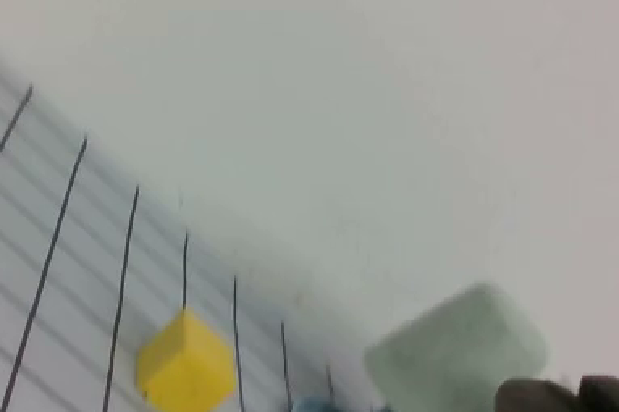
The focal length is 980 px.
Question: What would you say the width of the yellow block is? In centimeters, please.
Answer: 4.8

